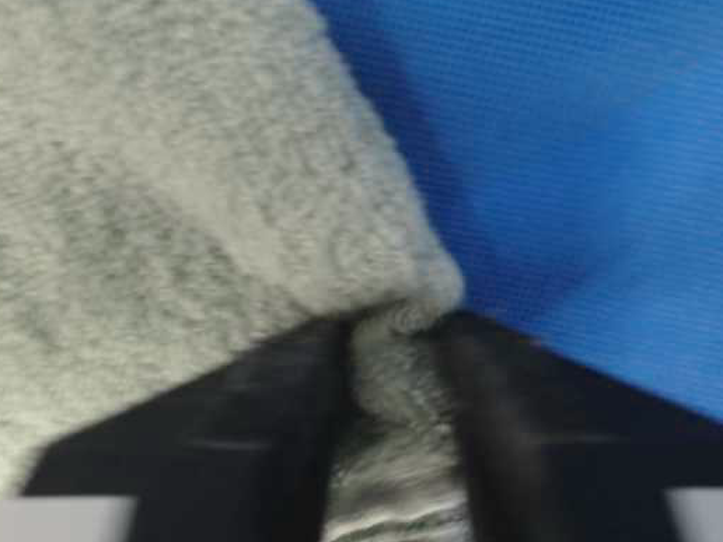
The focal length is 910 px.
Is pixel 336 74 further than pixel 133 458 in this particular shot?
Yes

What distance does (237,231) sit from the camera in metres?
0.134

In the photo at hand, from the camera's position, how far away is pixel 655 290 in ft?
0.490

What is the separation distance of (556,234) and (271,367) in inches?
2.26

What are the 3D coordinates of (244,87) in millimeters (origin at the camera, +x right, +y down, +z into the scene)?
(-16, -26, 129)

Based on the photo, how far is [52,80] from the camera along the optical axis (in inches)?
5.18

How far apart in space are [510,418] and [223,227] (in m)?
0.055

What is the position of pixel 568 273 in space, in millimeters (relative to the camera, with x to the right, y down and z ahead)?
(34, 0, 149)

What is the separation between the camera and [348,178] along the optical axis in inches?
5.18

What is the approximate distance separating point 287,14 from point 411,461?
0.222 ft

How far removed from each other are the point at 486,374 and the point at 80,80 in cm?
7.1

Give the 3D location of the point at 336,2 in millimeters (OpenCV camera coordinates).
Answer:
(-4, -41, 139)

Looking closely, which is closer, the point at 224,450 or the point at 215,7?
the point at 224,450

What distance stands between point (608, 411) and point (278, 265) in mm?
56

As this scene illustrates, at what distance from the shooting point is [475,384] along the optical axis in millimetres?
119

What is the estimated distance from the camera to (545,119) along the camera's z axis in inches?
5.60

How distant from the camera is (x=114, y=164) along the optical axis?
13.6 cm

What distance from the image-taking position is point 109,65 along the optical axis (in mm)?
130

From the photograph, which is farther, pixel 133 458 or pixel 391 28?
pixel 391 28

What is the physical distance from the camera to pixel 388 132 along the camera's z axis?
0.143 m

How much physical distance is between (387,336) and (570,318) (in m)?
0.035
